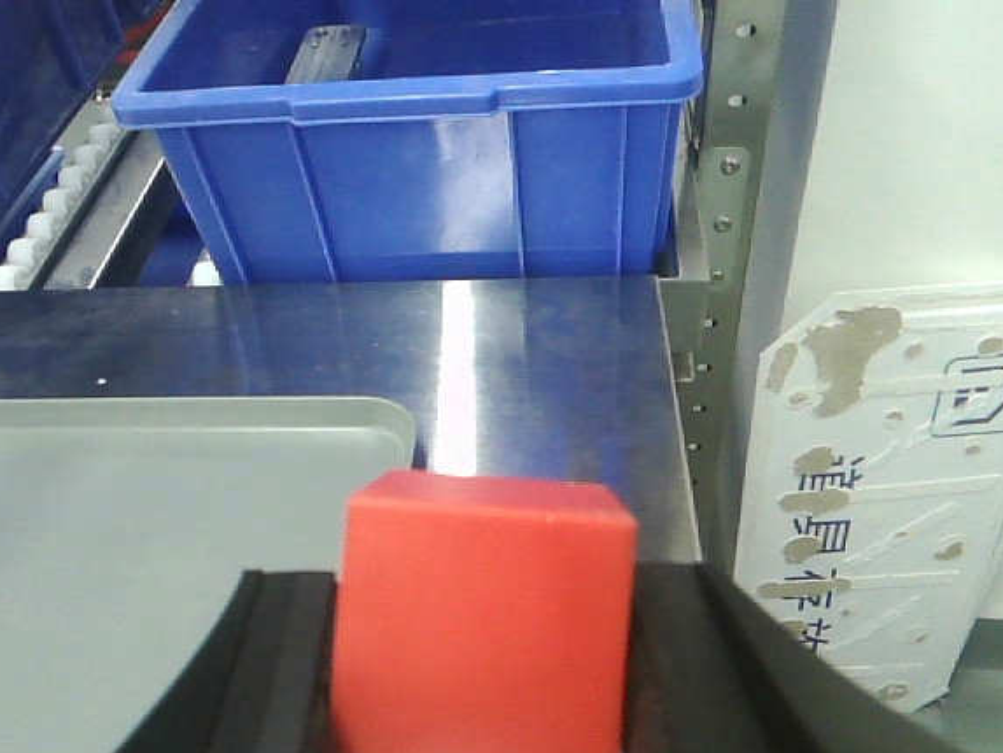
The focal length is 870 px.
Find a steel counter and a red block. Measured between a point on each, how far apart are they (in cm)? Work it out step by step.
Steel counter: pixel (510, 368), depth ≈ 51.6 cm
Red block: pixel (485, 634), depth ≈ 9.9 cm
Gap across the image ≈ 4.4 cm
Depth gap = 51.6 − 9.9 = 41.7 cm
Total distance = √(gap across the image² + depth gap²) = √(4.4² + 41.7²) = 41.9 cm
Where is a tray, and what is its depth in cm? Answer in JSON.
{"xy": [91, 580], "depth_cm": 40.7}
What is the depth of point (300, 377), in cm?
52.4
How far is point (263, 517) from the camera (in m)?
0.430
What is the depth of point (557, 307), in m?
0.562
